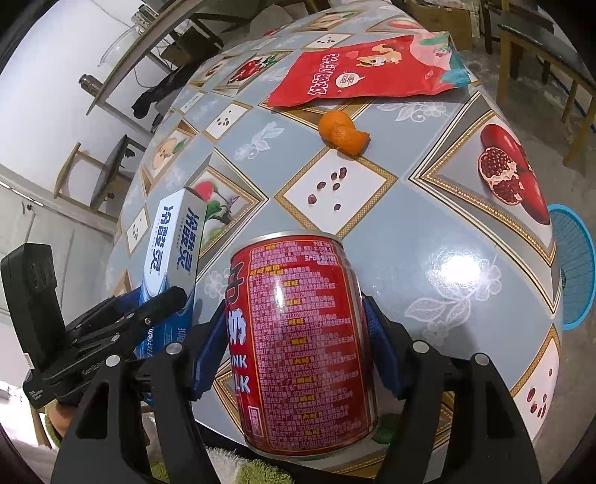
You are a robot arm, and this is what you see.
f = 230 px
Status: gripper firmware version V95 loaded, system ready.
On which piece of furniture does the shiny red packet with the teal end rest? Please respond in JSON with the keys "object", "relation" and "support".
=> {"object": "red packet", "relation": "on", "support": "table"}
What's the distance from my viewpoint to the spot at pixel [320, 98]? In inches, please.
=> 8 inches
For the point near [112, 175] and the spot at pixel [411, 77], how much farther from the camera is the first? In inches, please.
=> 28 inches
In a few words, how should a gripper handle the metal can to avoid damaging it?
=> Grip the sides gently, avoiding denting
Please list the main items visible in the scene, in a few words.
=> Can, carton, packet, small orange items, table, chairs, blue basket
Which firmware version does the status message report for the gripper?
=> The reported gripper firmware version is V95.
